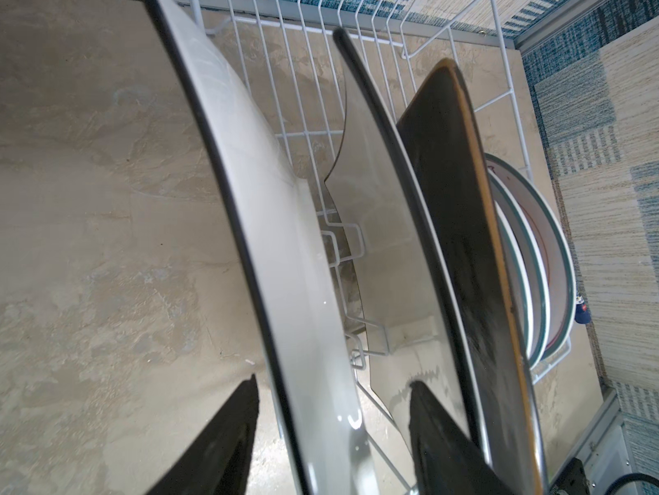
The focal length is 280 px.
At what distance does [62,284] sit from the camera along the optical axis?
8.26 inches

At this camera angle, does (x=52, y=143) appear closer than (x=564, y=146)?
Yes

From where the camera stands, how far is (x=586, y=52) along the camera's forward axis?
51.0 cm

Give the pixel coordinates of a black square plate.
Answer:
(445,193)

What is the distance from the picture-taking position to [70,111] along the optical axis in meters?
0.220

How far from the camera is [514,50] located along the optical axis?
53.8 centimetres

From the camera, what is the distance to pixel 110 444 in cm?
21.6

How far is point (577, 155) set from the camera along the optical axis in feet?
1.836

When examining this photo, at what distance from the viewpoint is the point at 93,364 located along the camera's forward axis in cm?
21.5

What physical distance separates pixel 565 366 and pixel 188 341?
25.37 inches

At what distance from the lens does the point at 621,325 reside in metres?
0.567

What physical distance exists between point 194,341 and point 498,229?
0.805 feet

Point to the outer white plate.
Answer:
[288, 257]

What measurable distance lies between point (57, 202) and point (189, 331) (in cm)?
13.6

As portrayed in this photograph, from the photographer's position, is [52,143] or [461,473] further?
[52,143]

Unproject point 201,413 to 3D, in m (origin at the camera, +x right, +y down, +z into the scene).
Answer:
(-0.110, 0.134, 0.245)

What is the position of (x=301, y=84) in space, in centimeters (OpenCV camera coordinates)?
(-3.2, -17.6, 31.5)

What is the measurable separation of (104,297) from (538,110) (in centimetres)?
81.0

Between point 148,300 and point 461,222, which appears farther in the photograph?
point 148,300
